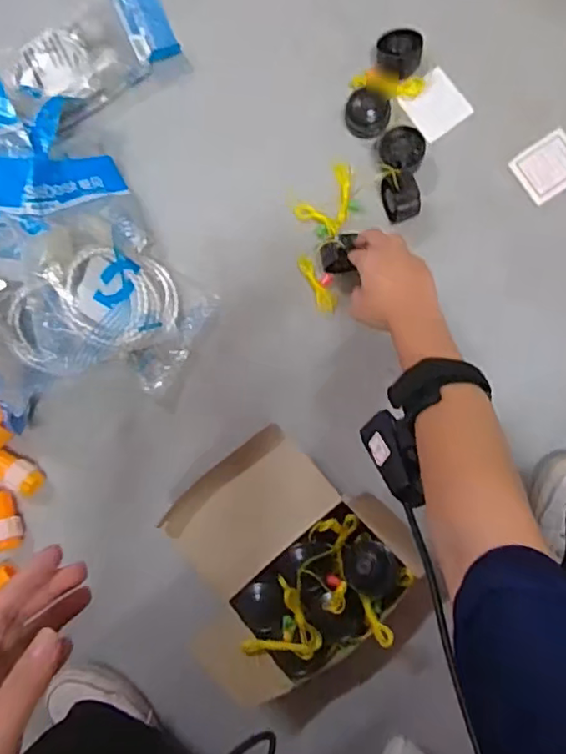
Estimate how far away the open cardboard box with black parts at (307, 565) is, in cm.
58.2
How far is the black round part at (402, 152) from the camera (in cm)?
63.2
